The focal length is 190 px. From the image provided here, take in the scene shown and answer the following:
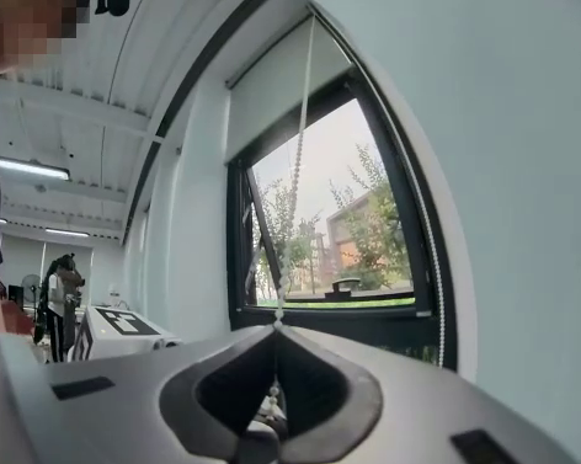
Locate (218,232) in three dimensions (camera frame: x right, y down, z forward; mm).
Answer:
(-321, -1, 792)

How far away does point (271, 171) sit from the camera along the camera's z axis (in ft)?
2.948

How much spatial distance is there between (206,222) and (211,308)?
0.364 m

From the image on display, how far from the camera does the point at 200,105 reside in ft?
2.818

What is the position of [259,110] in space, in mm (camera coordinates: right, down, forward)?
(-143, -580, 783)

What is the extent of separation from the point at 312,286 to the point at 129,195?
3.221 metres

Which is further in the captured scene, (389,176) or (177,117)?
(177,117)

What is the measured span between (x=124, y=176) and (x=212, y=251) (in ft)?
9.006

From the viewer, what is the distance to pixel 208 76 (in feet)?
3.112

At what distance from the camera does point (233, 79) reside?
1.019 m

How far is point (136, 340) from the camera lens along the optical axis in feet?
0.339

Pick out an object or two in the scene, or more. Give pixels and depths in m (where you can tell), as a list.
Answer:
- chain (297, 164)
- window (334, 240)
- pale roller blind (280, 85): 0.717 m

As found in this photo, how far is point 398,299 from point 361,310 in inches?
7.48

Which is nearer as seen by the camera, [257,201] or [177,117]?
[257,201]

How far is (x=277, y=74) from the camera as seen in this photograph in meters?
0.748

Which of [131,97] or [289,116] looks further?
[131,97]

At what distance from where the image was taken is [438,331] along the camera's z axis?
1.029ft

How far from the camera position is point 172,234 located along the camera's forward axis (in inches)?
25.72
